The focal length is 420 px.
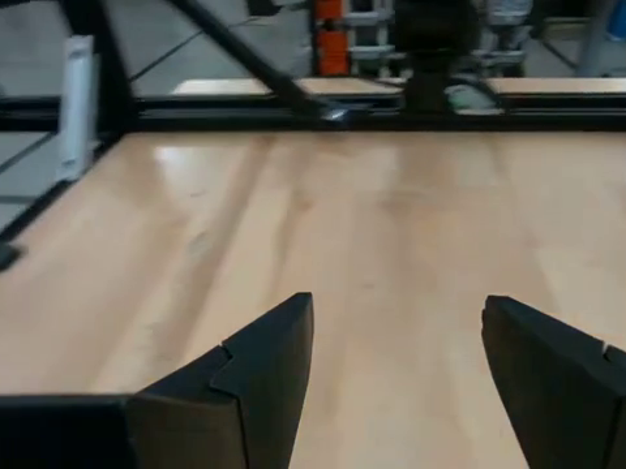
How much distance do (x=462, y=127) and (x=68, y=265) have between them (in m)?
0.406

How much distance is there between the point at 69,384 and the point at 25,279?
120mm

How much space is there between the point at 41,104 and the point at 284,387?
62.7cm

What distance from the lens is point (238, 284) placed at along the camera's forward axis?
1.012 feet

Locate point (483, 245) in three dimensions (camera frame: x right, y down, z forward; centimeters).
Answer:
(13.2, 0.9, 31.7)

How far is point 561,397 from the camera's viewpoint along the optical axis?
6.7cm

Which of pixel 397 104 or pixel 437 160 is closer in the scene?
pixel 437 160

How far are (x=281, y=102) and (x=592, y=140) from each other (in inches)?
13.83

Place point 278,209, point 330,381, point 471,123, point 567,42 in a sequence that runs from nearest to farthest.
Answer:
point 330,381, point 278,209, point 471,123, point 567,42

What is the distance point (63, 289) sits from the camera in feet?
1.052

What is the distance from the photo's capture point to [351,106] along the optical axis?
490 mm

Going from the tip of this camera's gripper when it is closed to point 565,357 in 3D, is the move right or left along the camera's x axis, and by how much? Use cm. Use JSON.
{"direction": "right", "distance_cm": 2.0}

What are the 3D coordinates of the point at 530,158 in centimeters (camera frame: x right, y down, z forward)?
(22.4, -7.9, 41.5)

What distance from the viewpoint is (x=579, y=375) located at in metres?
0.062

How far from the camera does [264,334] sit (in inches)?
3.17

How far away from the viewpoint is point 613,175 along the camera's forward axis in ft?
1.240

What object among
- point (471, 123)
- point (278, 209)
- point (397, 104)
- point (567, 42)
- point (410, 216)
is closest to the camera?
point (410, 216)

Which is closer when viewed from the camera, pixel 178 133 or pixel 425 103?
pixel 425 103

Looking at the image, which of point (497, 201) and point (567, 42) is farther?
point (567, 42)

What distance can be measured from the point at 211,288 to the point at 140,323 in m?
0.050

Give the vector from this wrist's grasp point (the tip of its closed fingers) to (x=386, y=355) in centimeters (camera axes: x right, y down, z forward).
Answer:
(2.3, 5.4, 14.1)

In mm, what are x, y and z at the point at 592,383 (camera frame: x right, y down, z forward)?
(42, 22, 59)

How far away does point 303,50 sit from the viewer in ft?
8.499

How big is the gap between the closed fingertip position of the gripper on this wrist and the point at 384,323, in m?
0.166

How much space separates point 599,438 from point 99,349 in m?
0.280

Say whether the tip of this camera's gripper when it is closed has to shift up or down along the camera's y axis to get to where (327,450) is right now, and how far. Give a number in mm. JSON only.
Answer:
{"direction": "down", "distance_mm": 89}

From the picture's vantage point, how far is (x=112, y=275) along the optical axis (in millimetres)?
329
